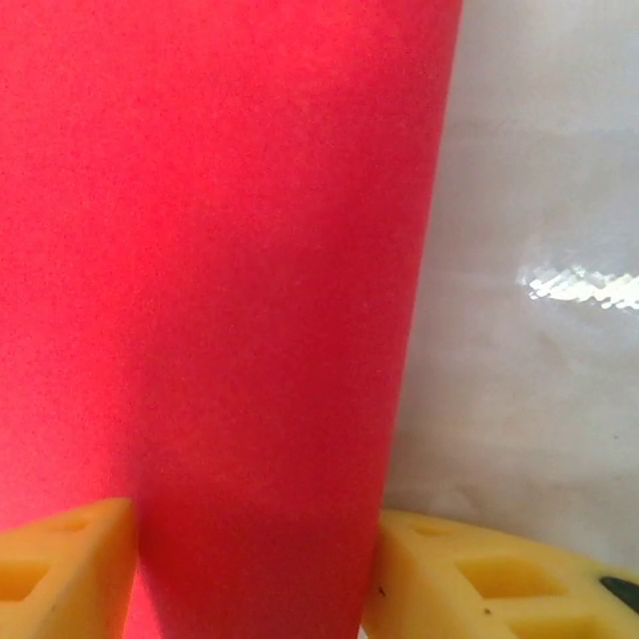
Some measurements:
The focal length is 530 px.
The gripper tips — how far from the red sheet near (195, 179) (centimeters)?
roughly 6.0cm
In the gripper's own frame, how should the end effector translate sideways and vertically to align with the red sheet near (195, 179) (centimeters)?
left by 0.9cm, then up by 5.8cm
